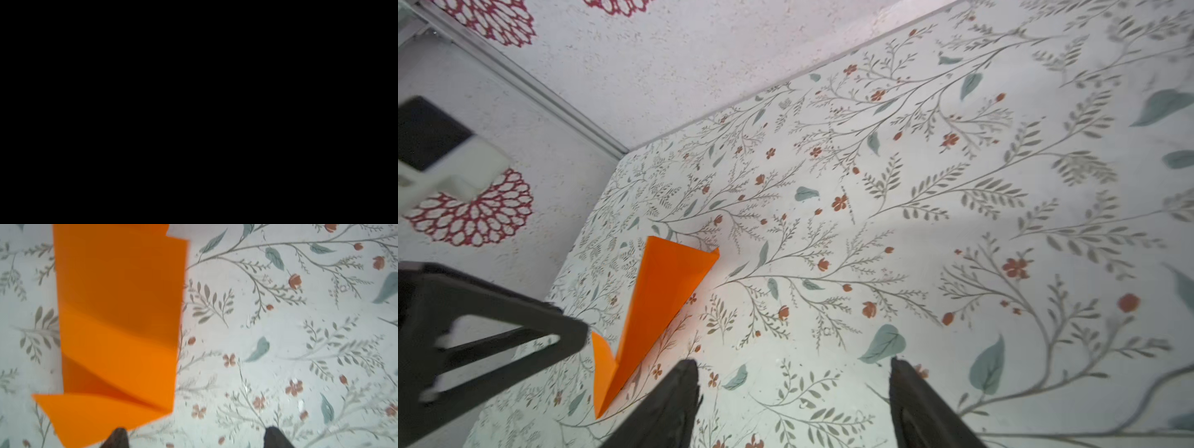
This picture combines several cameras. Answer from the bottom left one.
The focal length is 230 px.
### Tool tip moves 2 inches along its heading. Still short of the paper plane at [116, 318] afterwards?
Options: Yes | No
Yes

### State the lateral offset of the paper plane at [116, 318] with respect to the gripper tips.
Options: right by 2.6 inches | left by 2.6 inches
left by 2.6 inches

